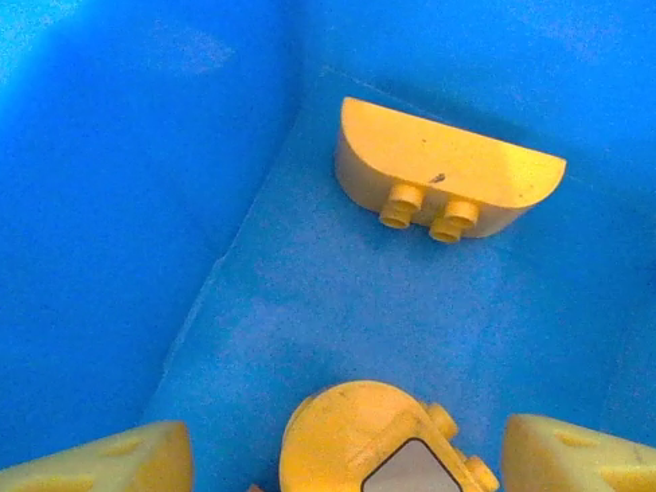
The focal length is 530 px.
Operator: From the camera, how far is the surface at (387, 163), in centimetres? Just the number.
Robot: 13.9
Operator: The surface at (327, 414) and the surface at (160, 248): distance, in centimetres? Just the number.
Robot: 5.2
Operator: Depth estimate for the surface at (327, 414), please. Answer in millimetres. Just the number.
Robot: 119
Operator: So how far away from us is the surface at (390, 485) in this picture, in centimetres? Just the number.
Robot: 11.5
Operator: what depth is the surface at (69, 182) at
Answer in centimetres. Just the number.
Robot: 7.3
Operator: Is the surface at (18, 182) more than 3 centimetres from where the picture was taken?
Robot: yes
